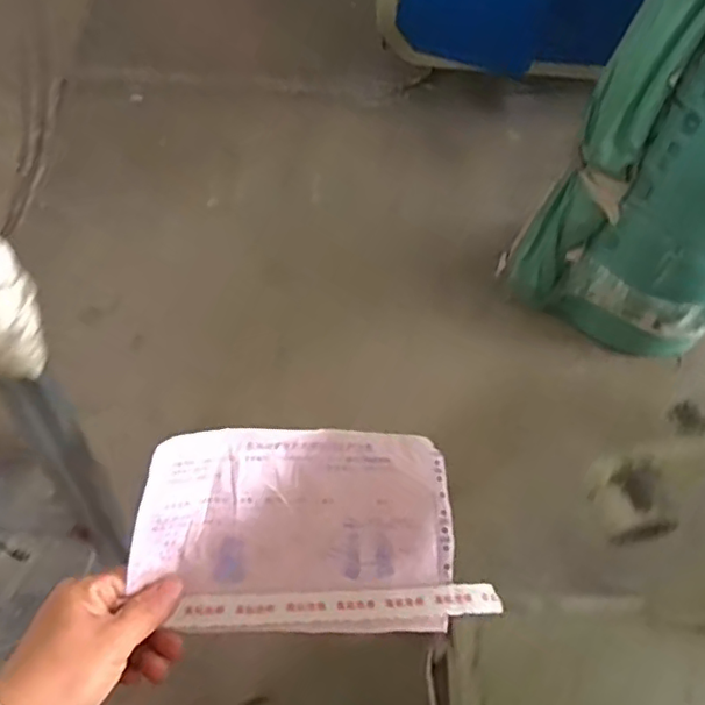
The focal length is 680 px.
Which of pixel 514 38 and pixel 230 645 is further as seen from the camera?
pixel 514 38

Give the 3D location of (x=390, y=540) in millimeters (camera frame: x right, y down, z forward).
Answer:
(27, 134, 488)

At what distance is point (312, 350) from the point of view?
1.664 meters

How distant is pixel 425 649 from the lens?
126.4 cm

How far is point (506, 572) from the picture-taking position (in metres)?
1.233

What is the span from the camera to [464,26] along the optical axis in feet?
6.245

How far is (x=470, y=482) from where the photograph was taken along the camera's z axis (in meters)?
1.368

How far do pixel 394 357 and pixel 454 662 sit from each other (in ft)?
2.324

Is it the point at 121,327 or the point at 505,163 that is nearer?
the point at 121,327

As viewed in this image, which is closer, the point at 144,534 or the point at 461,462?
the point at 144,534

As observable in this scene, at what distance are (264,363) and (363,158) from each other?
2.297ft

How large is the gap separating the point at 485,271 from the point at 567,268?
210 millimetres

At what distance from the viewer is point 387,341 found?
1664 millimetres

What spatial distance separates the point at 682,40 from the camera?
122.9cm

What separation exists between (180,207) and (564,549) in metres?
1.297

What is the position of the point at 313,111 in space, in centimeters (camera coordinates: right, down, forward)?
(-11.6, -71.7, 202.9)

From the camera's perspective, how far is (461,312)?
171.1 centimetres

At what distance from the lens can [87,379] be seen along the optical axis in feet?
5.084

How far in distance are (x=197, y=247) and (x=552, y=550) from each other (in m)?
1.130

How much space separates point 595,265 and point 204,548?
1402mm

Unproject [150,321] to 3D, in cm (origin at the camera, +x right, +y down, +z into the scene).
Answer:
(-49.3, -7.5, 167.0)

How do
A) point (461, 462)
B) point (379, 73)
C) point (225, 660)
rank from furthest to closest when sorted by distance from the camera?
point (379, 73)
point (461, 462)
point (225, 660)

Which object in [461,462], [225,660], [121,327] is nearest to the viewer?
[225,660]
